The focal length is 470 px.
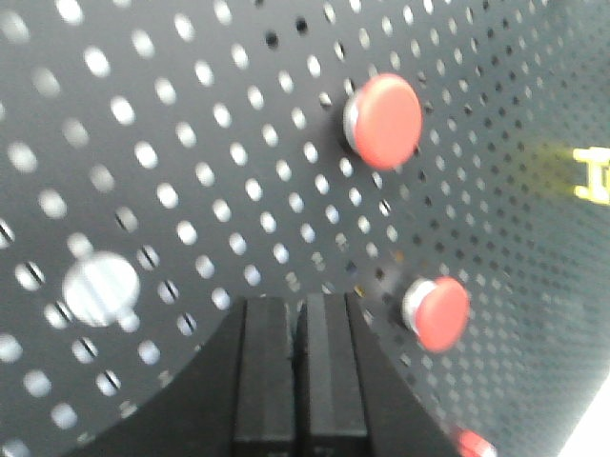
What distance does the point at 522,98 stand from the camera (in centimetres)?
27.9

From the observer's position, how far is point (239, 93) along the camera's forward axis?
0.179 m

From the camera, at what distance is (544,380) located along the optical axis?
39.3cm

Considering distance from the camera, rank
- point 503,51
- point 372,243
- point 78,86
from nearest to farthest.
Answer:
1. point 78,86
2. point 372,243
3. point 503,51

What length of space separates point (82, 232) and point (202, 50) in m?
0.075

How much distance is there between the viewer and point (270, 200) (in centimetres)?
19.9

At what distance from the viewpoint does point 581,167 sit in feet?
1.135

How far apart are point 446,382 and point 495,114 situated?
0.564 feet

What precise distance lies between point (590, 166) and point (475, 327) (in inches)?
5.98

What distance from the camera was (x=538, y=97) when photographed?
0.291 metres

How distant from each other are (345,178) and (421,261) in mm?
75

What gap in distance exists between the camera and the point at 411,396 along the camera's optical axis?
0.075m

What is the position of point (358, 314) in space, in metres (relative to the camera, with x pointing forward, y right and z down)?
(0.101, 0.014, 0.023)

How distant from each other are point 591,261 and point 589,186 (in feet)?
0.282

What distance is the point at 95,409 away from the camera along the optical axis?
170 mm

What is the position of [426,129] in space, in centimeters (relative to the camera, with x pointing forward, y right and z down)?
(24.6, 6.9, -4.2)

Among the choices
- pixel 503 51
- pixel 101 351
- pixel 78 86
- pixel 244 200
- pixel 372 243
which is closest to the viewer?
pixel 78 86

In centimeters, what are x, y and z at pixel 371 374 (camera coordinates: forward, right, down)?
(8.1, 1.3, 2.8)

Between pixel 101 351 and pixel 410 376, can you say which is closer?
pixel 101 351

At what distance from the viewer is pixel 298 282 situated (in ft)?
0.701

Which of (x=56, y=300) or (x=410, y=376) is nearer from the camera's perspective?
(x=56, y=300)

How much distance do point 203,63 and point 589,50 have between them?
0.308 m

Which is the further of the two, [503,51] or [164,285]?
[503,51]
